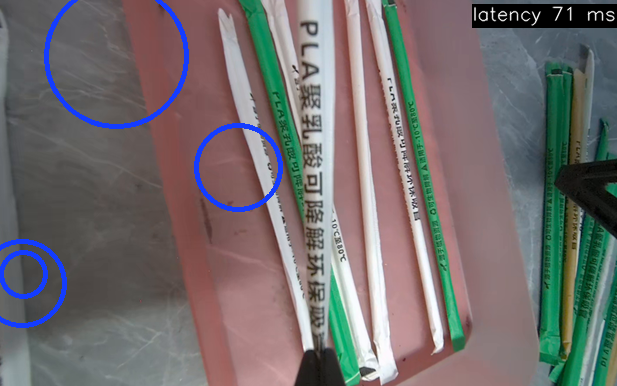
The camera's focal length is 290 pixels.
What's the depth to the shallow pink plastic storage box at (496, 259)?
18.7 cm
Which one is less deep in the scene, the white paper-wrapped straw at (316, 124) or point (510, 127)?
the white paper-wrapped straw at (316, 124)
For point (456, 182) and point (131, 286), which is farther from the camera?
point (456, 182)
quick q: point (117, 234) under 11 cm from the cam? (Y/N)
N
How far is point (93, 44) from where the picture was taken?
15.1 cm
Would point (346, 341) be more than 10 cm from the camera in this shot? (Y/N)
Y
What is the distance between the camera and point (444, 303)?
20.0 cm
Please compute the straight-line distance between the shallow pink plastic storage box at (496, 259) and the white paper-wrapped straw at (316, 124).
17.1 cm
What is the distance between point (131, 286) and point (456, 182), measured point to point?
20.9 cm
